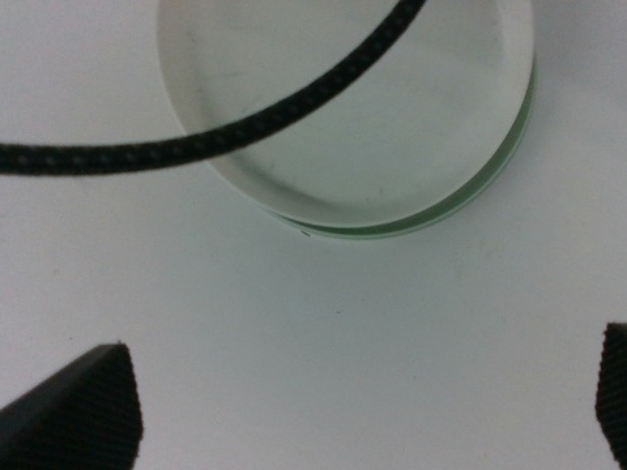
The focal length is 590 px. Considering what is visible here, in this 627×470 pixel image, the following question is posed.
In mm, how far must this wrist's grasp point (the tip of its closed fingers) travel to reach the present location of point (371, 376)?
185

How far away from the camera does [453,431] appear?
28.9cm

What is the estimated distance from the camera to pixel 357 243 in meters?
0.31

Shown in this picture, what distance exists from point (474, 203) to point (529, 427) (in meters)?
0.12

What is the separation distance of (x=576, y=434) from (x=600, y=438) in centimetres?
1.1

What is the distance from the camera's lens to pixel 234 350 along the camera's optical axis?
1.014 ft

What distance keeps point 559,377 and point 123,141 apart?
0.27 m

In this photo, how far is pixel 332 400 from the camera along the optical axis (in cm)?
29.9

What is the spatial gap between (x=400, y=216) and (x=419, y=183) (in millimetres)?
22

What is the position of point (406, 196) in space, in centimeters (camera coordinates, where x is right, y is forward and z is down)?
(5.0, 31.4, -2.1)

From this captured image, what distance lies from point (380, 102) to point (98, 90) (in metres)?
0.16

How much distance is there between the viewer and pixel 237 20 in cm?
34.2

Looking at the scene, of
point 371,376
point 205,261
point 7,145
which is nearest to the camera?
point 371,376

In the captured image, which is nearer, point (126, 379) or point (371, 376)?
point (126, 379)

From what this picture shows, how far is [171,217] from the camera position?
0.33m

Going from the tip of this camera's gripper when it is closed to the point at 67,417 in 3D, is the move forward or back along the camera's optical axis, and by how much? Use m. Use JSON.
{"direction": "back", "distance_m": 0.022}

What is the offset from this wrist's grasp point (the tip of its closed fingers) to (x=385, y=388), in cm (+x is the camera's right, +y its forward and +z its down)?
(2.4, 17.9, 4.5)

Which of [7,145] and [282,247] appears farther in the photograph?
[7,145]

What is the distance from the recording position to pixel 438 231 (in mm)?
310

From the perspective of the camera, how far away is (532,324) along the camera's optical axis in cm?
29.6

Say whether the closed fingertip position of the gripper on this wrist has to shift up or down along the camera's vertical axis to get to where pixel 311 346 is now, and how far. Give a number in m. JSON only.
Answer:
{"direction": "down", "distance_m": 0.025}

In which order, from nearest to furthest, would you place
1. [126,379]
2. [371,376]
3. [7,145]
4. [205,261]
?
1. [126,379]
2. [371,376]
3. [205,261]
4. [7,145]

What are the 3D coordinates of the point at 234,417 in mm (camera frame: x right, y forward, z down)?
(-40, 302, 93)

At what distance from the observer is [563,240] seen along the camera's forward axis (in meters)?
0.30

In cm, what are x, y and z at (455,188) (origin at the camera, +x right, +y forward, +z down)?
(7.5, 31.0, -2.5)

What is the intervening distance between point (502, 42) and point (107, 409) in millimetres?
296
